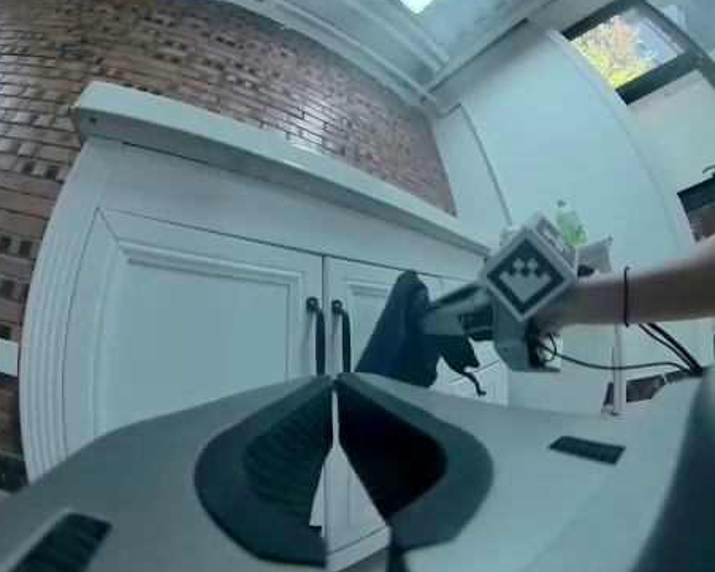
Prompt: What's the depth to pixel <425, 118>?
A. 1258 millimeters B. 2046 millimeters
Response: B.

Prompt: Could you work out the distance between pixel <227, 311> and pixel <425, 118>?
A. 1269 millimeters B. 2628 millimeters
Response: B.

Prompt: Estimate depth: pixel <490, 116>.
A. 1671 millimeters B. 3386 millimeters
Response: A.

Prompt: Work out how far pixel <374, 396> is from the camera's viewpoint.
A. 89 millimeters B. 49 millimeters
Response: A.

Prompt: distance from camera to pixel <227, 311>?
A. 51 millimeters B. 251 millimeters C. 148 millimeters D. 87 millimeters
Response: B.

